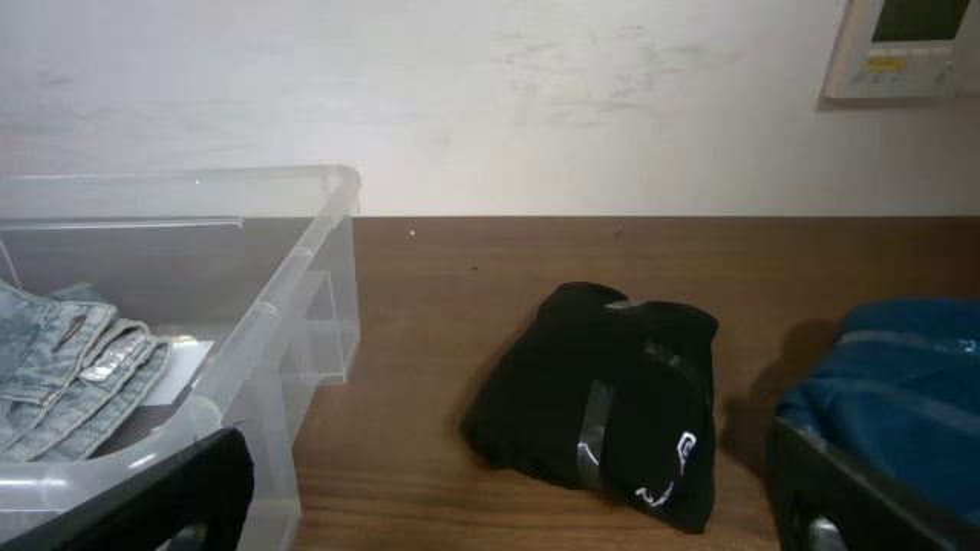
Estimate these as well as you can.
The gap from the gripper tips to the black garment at pixel (590, 343) is around 230 millimeters.
The left/right displacement of the blue garment at pixel (885, 400) relative to the tool tip is 215 millimeters right.
The fingertips would draw even with the blue garment at pixel (885, 400) after a forward move of 143 millimeters.
